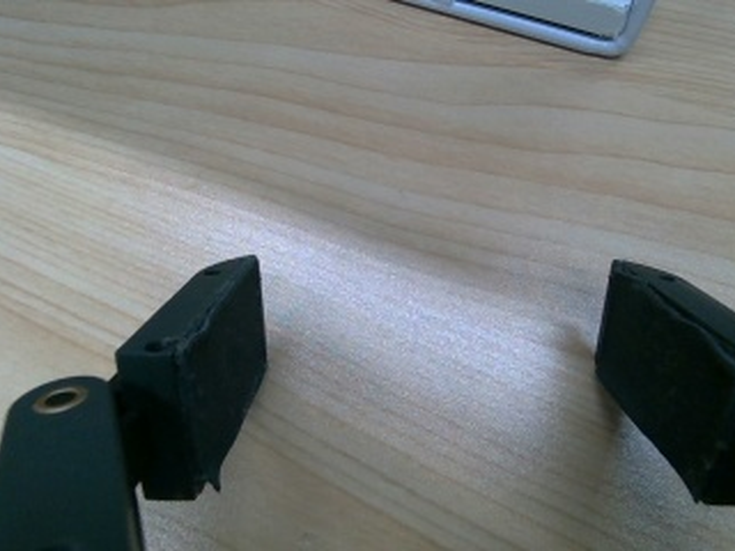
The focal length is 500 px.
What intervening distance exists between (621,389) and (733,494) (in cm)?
2.3

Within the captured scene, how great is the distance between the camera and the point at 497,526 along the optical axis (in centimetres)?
9.0

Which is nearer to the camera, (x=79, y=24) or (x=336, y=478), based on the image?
(x=336, y=478)

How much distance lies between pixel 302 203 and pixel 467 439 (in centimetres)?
6.8

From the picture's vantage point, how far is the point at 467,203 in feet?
0.408

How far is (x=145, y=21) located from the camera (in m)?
0.159

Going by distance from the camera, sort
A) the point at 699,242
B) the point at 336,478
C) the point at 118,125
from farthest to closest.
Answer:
the point at 118,125 > the point at 699,242 > the point at 336,478

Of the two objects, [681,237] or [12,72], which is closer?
[681,237]

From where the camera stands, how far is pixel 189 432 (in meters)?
0.064

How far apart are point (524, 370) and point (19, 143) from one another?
142 mm

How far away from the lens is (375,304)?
0.112m

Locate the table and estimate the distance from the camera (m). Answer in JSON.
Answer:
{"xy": [389, 173], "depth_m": 0.129}

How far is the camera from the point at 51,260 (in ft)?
0.395

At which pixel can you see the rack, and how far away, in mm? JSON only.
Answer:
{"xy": [559, 26], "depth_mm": 146}

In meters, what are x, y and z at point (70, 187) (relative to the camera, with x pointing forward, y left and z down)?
(0.130, 0.076, -0.023)

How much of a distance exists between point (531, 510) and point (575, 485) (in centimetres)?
1.0

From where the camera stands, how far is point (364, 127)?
0.449ft

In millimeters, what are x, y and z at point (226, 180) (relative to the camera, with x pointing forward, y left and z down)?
(130, 36, -24)

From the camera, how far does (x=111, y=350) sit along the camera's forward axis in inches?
4.31
